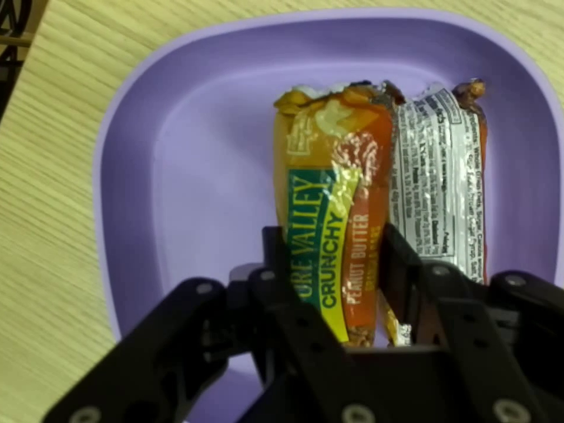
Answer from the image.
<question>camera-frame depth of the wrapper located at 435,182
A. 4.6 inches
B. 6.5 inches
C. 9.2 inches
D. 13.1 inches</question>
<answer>B</answer>
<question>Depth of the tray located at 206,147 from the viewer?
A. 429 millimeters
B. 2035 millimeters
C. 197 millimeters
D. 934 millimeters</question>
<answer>C</answer>
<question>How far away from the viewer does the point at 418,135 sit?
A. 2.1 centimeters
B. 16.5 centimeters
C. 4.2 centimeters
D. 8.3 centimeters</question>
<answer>B</answer>
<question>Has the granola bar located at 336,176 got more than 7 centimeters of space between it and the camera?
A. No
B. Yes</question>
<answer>B</answer>
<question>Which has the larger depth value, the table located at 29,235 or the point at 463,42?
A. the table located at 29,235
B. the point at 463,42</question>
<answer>A</answer>
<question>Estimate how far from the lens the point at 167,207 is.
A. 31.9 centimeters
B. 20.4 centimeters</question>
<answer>B</answer>
